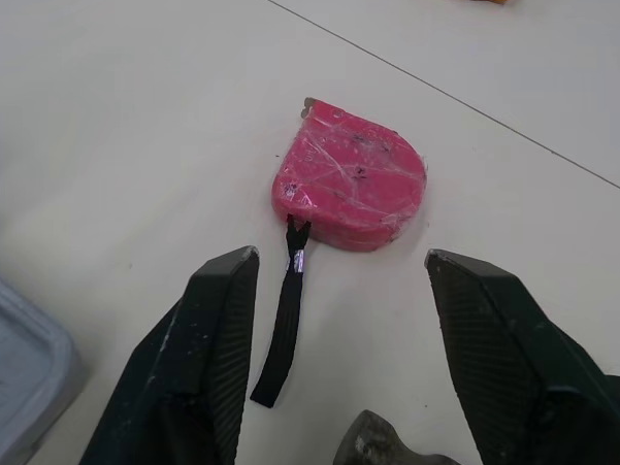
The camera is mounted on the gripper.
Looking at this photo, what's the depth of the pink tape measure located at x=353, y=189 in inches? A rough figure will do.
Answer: Looks like 6 inches.
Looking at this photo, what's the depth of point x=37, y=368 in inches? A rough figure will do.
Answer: Looks like 5 inches.
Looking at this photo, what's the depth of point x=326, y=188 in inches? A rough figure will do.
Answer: Looks like 6 inches.
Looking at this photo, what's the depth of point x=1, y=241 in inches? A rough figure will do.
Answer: Looks like 6 inches.
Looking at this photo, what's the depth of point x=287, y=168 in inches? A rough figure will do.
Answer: Looks like 6 inches.
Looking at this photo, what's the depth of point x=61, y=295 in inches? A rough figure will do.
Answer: Looks like 5 inches.
